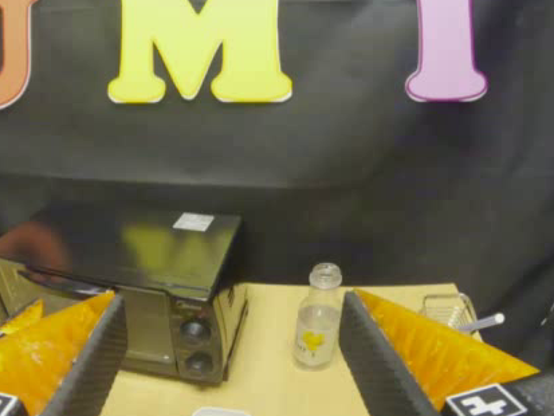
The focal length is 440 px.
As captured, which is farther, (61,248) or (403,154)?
(403,154)

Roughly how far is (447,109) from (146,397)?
72.2 cm

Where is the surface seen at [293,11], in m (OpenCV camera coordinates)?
(0.036, -0.386, 0.680)

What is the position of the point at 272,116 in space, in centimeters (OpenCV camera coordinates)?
(-0.6, -18.5, 75.3)

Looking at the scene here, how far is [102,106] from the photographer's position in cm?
75.5

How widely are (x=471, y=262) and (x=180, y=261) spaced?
2.099ft

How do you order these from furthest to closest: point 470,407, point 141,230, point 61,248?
point 141,230 → point 61,248 → point 470,407

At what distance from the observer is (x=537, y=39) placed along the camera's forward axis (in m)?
0.667

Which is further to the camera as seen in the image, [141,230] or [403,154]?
[403,154]

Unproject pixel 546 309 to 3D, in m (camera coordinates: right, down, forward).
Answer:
(0.698, 0.329, 0.928)

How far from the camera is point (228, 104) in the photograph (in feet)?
2.458

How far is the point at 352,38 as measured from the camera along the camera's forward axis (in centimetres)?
69.2

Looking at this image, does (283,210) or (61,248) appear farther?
(283,210)

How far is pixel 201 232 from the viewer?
615 millimetres

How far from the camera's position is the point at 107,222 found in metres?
0.623

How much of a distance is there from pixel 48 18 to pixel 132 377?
0.747 metres

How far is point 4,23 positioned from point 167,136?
1.473ft

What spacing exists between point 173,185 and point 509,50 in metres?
0.715

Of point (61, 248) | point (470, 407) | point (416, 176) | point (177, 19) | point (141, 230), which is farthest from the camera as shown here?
point (416, 176)

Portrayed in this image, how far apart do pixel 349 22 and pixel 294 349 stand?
62.6cm

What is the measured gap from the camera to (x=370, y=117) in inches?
29.28

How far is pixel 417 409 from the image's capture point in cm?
8.5

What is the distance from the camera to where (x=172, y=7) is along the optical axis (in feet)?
2.239
